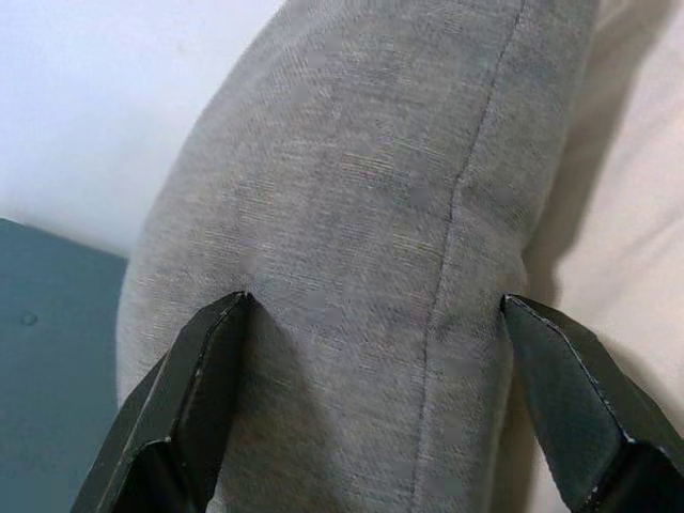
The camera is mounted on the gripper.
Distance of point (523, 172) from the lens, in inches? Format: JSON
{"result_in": 4.7}
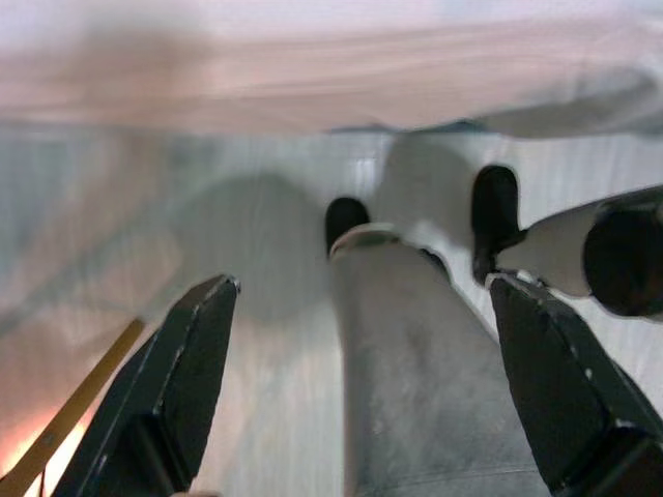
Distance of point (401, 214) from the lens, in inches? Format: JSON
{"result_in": 25.5}
